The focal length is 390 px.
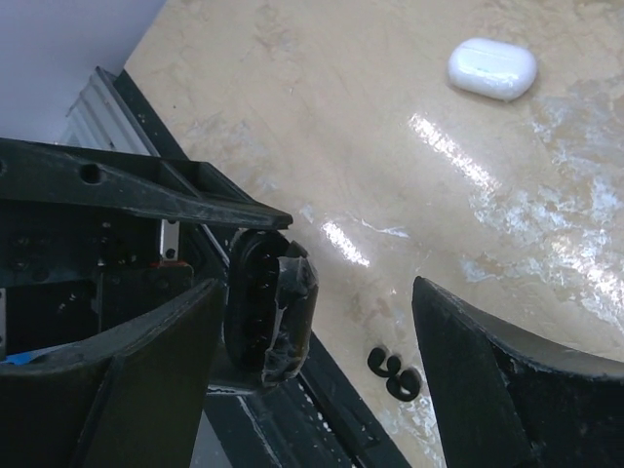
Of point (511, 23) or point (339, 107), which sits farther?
point (339, 107)

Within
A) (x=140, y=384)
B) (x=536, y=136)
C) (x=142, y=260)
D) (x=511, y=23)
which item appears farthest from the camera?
(x=511, y=23)

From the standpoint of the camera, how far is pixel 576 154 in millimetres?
275

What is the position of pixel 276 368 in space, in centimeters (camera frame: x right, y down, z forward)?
(-1.8, 5.4, 16.1)

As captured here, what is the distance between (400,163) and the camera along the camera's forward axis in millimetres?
338

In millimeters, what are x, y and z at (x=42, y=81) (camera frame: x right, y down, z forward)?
(-403, -230, 550)

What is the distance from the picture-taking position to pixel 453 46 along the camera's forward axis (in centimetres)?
32.9

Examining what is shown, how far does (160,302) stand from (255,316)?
0.082 meters

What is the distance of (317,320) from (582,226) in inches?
8.80

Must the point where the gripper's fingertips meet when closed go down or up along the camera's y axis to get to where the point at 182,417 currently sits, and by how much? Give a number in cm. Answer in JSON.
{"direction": "down", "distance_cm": 3.1}

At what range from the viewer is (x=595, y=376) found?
5.0 centimetres

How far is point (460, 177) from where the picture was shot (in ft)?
1.023

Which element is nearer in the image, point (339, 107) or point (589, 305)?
point (589, 305)

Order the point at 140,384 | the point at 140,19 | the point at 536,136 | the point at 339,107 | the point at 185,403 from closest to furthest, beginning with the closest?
the point at 140,384 < the point at 185,403 < the point at 536,136 < the point at 339,107 < the point at 140,19

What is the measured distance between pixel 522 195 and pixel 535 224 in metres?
0.024

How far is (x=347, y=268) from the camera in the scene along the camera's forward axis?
1.143ft

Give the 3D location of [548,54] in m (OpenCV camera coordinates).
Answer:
(0.177, -0.144, 0.293)

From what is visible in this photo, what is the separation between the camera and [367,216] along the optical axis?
34.6 centimetres

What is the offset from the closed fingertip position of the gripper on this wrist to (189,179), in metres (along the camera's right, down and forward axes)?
(-0.066, -0.049, 0.049)

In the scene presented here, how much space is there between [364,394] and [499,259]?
15.7cm

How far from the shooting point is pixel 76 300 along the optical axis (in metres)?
0.187

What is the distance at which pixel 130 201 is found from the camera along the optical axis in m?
0.152

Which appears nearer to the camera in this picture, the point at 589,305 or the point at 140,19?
the point at 589,305

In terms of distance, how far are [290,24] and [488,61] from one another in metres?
0.231

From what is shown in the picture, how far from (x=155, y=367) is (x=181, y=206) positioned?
80 mm

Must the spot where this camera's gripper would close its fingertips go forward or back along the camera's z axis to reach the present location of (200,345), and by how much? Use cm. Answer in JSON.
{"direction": "back", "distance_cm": 3.0}

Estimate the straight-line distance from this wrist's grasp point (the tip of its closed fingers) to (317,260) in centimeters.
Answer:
21.5
